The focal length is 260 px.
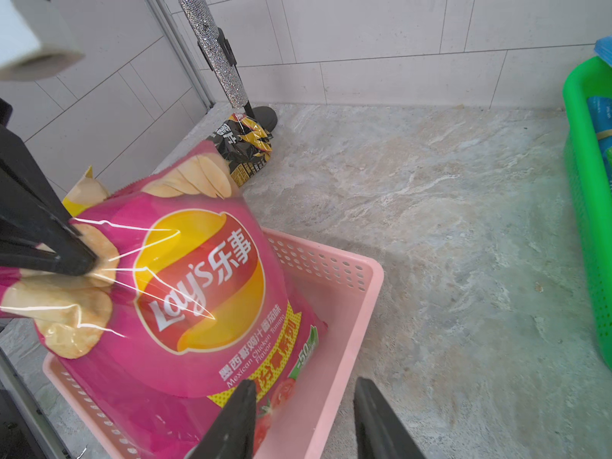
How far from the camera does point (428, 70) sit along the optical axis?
0.480 meters

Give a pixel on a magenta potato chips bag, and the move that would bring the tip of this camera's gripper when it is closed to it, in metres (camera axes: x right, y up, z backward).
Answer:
(187, 318), offset (-0.078, 0.000, -0.072)

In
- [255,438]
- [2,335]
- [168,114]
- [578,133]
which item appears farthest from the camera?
[168,114]

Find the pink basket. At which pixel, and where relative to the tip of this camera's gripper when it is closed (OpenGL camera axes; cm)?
[338,278], offset (4.0, -0.4, -22.8)

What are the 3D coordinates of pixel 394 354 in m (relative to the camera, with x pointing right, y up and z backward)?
(0.099, -0.130, -0.282)

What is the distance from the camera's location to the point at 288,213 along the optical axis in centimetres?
45.4

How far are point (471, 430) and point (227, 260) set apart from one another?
264mm

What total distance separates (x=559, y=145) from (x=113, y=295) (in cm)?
54.2

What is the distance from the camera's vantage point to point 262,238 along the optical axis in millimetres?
206

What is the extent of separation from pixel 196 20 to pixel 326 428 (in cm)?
53.1

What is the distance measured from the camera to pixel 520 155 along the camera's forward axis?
0.380 metres

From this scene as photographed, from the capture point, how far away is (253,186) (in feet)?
1.719

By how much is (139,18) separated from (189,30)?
10.8cm

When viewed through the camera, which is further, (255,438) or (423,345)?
(423,345)

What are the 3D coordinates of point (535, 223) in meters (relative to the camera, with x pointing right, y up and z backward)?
(0.282, 0.006, -0.316)

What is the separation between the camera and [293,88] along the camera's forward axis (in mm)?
636

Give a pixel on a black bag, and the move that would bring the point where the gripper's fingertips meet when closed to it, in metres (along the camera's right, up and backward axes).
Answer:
(244,146), offset (-0.115, 0.197, -0.394)

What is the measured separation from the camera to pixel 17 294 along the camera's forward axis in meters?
0.133

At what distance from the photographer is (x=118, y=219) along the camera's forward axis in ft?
0.509

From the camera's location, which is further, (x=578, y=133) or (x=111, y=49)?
(x=111, y=49)
